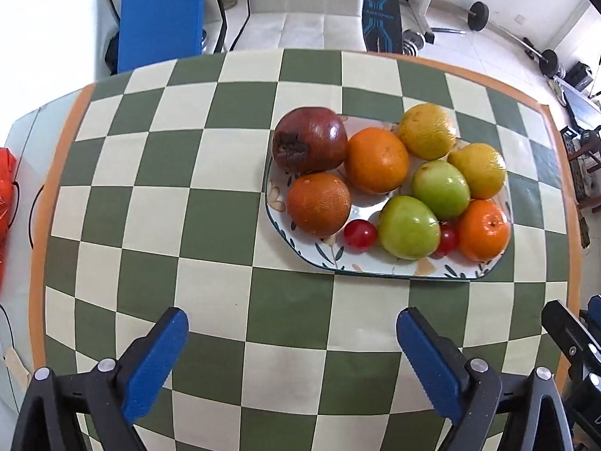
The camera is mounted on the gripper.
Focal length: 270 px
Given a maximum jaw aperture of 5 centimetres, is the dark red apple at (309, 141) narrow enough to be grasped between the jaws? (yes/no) No
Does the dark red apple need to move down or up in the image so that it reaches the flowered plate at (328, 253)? Down
